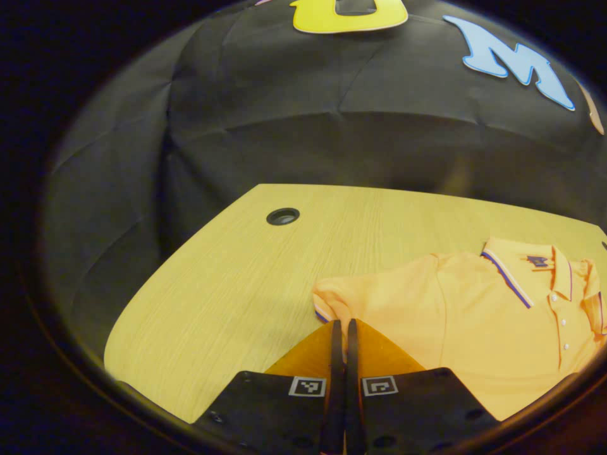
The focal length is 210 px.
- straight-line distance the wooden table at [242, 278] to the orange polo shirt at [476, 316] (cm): 25
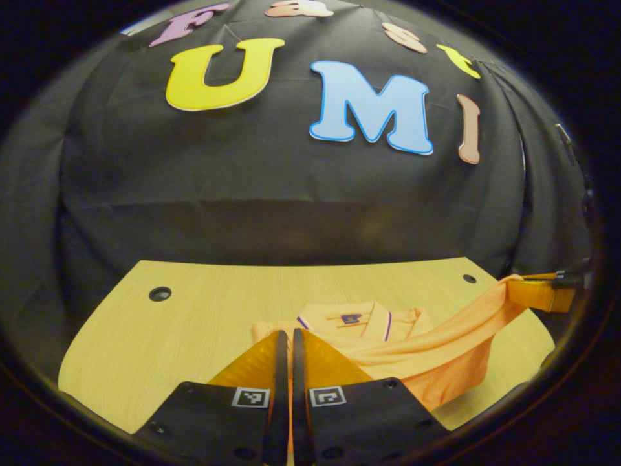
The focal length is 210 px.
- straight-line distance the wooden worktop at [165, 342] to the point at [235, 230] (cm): 39
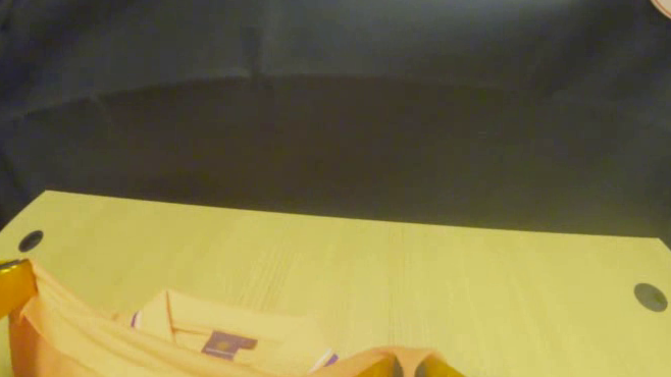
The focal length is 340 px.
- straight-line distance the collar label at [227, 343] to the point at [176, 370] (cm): 5
